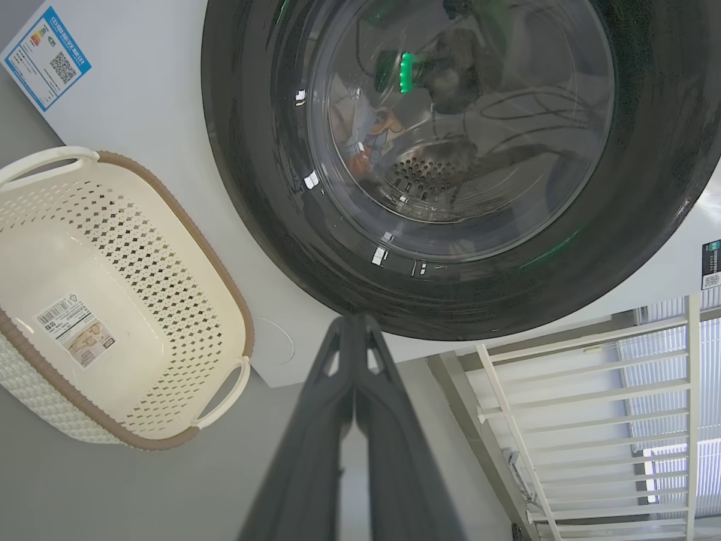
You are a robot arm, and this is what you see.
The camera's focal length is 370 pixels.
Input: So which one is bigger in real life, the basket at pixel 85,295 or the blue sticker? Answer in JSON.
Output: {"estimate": "basket"}
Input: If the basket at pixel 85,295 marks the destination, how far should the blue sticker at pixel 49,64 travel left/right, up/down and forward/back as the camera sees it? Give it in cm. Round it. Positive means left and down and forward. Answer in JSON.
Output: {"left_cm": -2, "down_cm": 26, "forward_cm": 4}
